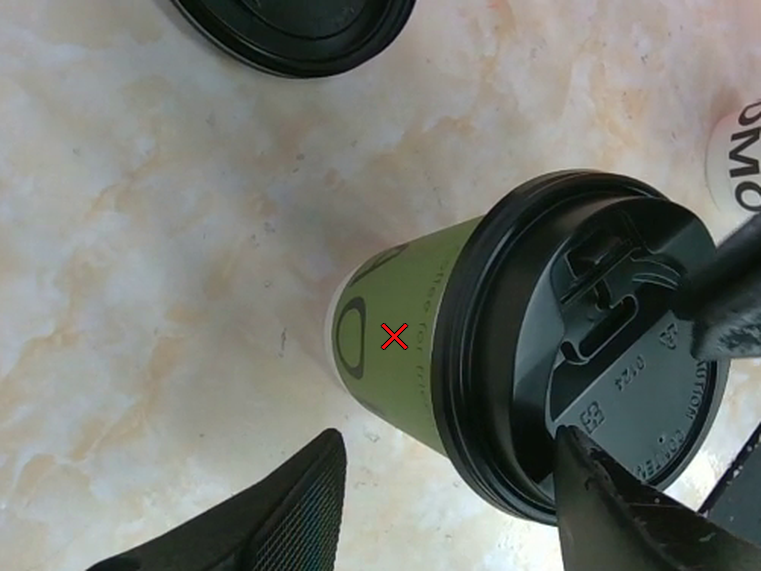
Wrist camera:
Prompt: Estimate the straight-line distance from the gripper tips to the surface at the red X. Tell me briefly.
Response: My estimate: 3.5 cm.

